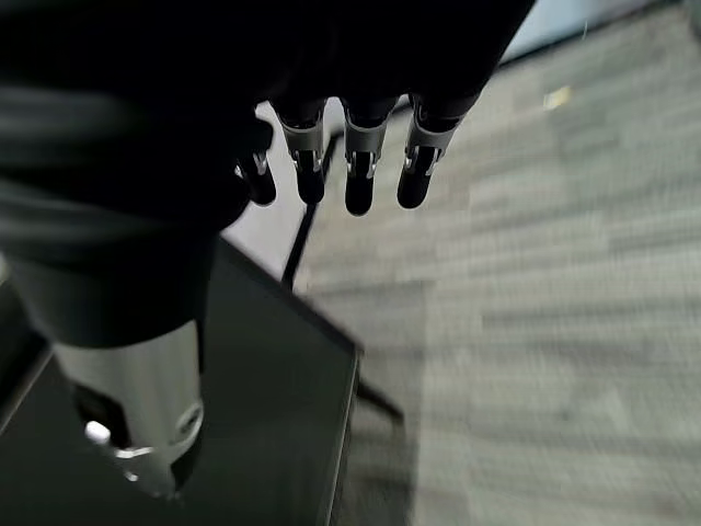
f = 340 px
> I'd like to know which is nearer the camera: the surface at [518, 458] or the surface at [546, 232].
surface at [518, 458]
> Is the surface at [375, 304] more distant from the camera than 40 cm? Write 1 for yes and 0 for no.
1
> Along the viewing direction, how far away is the surface at [429, 481]? (Unit: cm) No need to be exact.
57
> How far apart are the surface at [375, 304] and the surface at [671, 439] in real space, point to point? (Unit: cm) No need to be exact.
55
> depth from camera for the surface at [554, 338]
(Unit: cm) No need to be exact.
59
> If I'm looking through this camera, how far away is the surface at [469, 254]? (Unit: cm) No need to be exact.
78
